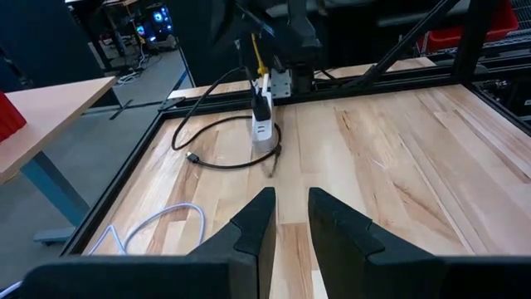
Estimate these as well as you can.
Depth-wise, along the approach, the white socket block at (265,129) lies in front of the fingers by 416 millimetres.
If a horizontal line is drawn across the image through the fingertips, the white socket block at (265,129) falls above it.
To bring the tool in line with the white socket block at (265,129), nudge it left.
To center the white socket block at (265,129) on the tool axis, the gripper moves 17 millimetres left and 83 millimetres down.
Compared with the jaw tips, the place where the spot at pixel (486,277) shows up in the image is lower.
